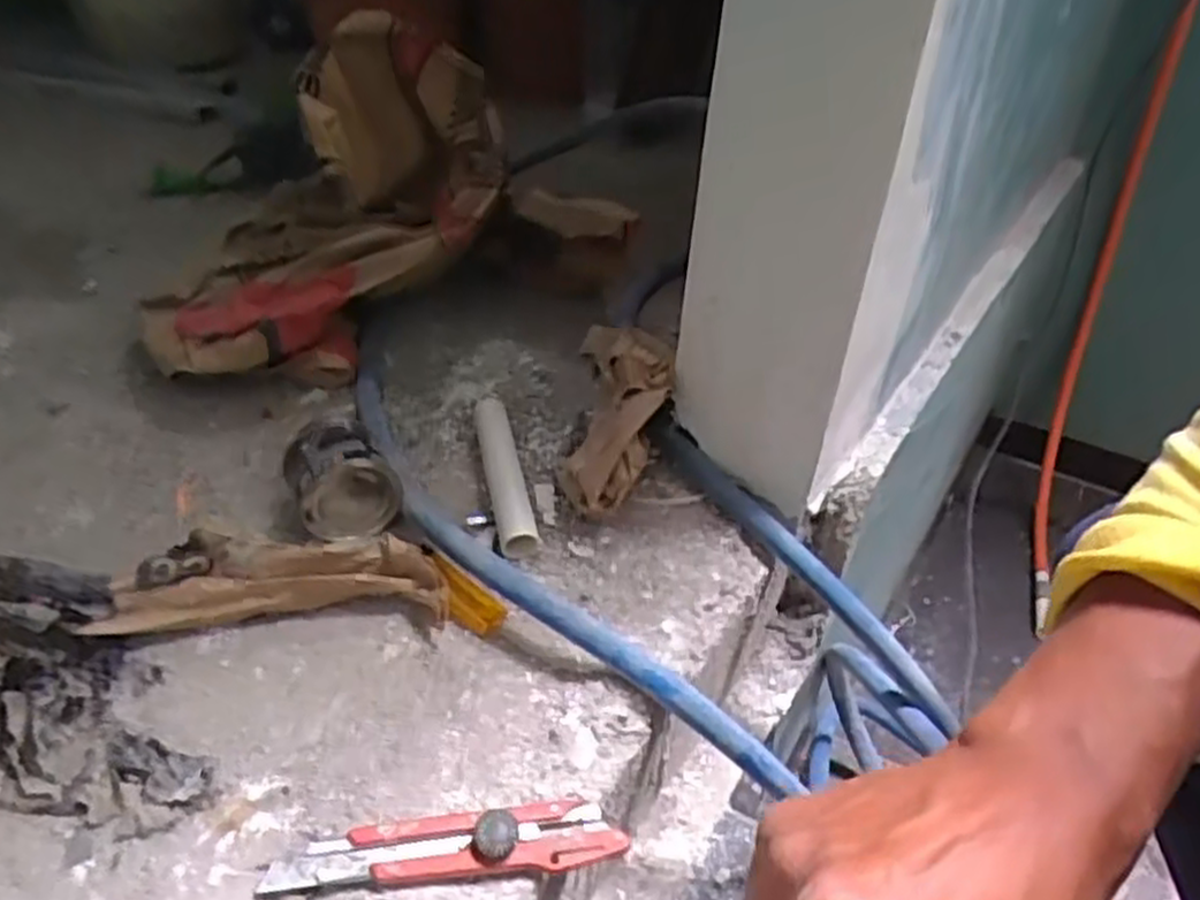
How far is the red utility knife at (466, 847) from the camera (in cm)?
43.3
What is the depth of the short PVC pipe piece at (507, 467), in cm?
64.4
